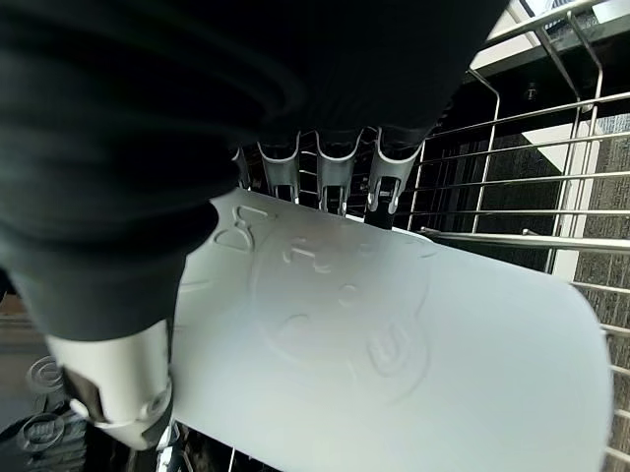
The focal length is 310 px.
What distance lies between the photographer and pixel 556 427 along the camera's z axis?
93mm

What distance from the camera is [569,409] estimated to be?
9.4 centimetres

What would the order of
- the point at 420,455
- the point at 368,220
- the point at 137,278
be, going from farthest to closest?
the point at 368,220
the point at 420,455
the point at 137,278

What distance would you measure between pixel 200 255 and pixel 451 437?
101mm

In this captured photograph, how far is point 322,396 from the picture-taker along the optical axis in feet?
0.33

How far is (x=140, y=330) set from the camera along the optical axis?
0.233 feet

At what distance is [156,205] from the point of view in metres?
0.06

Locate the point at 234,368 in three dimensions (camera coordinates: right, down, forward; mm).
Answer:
(-22, 39, 105)

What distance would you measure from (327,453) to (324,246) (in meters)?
0.07

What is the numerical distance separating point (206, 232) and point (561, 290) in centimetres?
11.9

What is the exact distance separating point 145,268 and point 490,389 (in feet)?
0.34

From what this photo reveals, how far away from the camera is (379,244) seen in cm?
11.6

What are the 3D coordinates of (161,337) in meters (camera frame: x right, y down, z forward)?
(-0.034, 0.021, 0.078)

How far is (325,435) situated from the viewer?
3.88 inches

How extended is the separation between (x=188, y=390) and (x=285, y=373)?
1.34 inches

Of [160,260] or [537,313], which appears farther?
[537,313]

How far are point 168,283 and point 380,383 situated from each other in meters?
0.07

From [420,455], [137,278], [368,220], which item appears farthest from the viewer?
[368,220]

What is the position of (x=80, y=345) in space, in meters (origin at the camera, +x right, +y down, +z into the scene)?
(-0.047, 0.020, 0.067)

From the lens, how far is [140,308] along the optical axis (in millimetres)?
67

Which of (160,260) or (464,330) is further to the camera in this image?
(464,330)

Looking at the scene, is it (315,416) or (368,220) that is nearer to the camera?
(315,416)

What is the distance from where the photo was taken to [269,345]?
105 millimetres
